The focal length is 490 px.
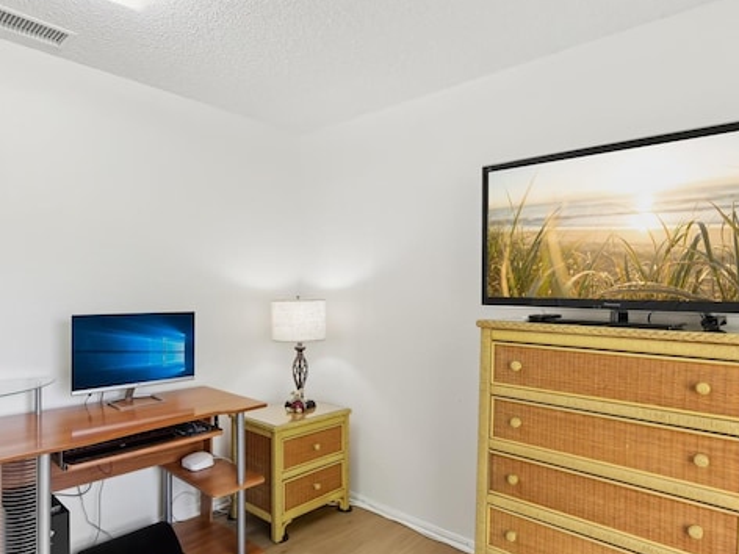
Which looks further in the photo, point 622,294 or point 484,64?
point 484,64

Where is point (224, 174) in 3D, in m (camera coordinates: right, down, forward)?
(-0.93, -0.66, 3.10)

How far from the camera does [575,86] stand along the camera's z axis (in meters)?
2.41

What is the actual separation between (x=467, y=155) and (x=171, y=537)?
2.58 m

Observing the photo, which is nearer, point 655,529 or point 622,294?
point 655,529

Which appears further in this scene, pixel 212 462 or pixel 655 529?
pixel 212 462

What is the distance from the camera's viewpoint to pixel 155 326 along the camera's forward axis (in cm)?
249

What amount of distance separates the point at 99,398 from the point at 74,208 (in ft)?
3.25

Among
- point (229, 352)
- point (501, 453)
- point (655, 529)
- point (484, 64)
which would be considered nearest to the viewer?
point (655, 529)

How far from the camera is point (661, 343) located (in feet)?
5.63

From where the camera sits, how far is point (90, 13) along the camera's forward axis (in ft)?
6.49

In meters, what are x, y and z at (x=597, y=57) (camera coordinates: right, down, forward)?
(1.01, -0.98, 2.35)

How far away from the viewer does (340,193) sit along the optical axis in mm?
3346

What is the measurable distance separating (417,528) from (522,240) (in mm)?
1746

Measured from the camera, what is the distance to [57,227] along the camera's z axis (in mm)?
2327

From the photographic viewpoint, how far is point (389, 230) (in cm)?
307

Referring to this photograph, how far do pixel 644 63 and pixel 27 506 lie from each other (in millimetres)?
3103

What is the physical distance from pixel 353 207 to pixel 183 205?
1075mm

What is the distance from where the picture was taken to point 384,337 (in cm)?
307

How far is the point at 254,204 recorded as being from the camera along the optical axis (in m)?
3.28

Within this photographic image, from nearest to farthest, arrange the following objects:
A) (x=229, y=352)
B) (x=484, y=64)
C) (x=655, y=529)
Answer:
1. (x=655, y=529)
2. (x=484, y=64)
3. (x=229, y=352)

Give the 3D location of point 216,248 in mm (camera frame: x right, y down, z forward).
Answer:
(-971, -182, 3042)

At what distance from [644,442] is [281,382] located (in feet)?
7.44
